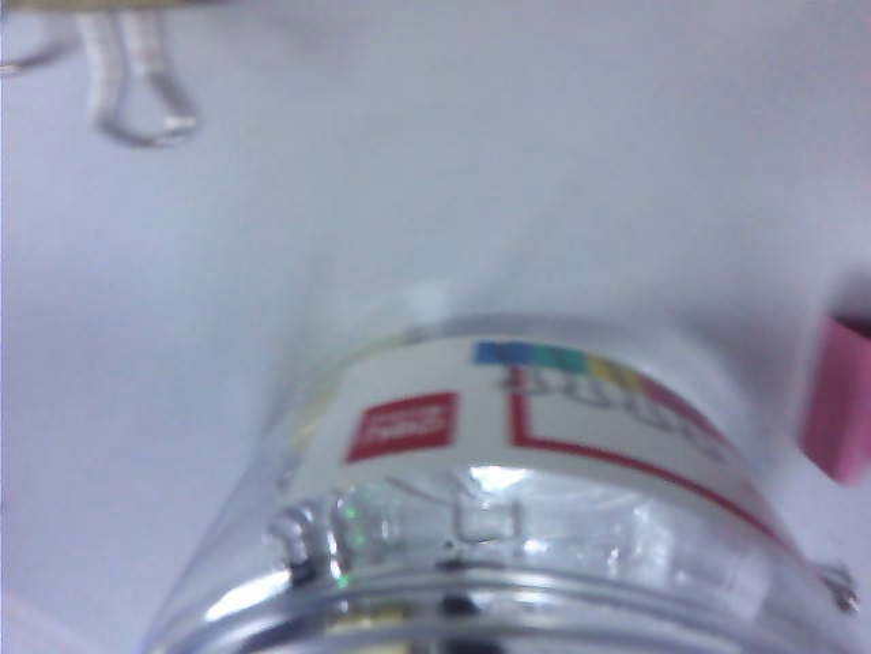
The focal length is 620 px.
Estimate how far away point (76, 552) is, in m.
0.136
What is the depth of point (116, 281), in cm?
11.0
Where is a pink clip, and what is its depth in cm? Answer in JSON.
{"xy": [839, 414], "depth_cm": 10.2}
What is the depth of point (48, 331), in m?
0.115
